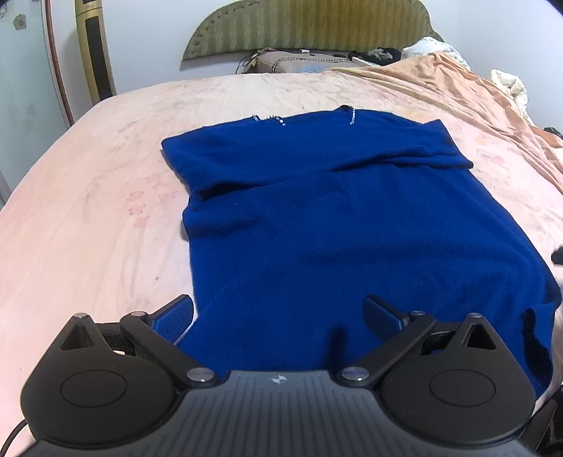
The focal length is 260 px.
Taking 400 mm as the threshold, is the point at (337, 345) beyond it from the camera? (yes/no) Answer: No.
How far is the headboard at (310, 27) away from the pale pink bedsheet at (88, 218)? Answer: It comes to 1627 mm.
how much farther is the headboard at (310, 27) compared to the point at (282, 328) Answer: Looks like 1054 mm.
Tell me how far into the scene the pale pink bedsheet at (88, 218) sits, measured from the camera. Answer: Maybe 253 mm.
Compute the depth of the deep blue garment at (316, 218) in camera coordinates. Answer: Approximately 244 mm.
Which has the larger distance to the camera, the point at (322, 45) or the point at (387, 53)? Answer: My answer is the point at (322, 45).
